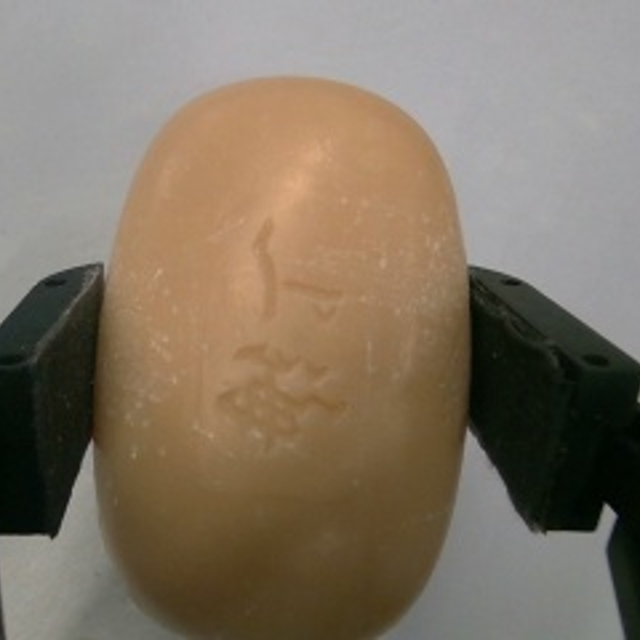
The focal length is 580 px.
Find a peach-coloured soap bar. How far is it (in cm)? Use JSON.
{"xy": [281, 409], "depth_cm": 7.9}
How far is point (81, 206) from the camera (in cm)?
15.7
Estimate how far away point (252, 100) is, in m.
0.099
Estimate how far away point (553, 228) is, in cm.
16.2
